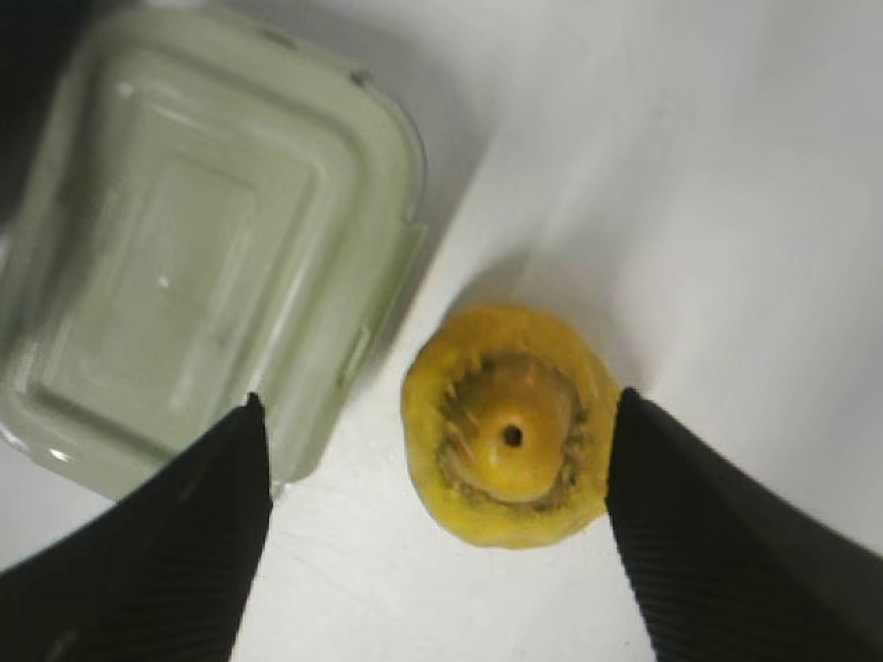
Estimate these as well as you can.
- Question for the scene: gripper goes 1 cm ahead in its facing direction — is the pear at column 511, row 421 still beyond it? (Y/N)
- Y
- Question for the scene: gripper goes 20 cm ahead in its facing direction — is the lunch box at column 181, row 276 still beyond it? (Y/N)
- N
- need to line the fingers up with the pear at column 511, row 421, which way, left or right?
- Right, as far as I can tell.
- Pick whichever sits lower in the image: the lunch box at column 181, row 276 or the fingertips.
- The fingertips are lower in the image.
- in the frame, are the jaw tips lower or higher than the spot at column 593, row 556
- In the frame, the jaw tips appear higher than the spot at column 593, row 556.
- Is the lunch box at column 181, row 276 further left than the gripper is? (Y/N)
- Y
